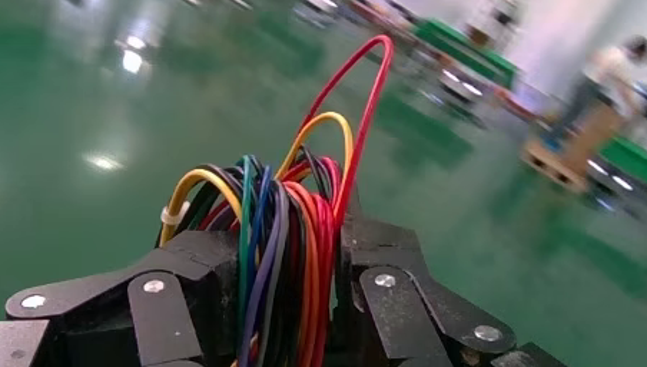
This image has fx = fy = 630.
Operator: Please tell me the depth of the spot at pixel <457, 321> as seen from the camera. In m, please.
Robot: ~0.11 metres
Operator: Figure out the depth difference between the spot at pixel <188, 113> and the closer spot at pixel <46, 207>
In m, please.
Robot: ~1.19 metres
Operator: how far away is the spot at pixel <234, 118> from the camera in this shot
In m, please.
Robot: ~3.62 metres
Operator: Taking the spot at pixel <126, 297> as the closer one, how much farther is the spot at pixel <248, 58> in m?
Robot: ~4.55 metres
